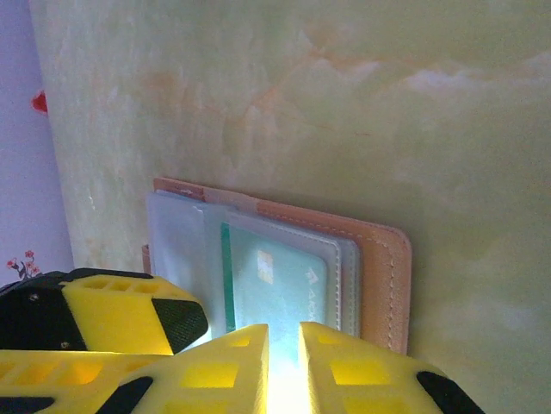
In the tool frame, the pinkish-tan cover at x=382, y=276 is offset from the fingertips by 2.6 centimetres to the right, 1.8 centimetres up and 0.4 centimetres forward.
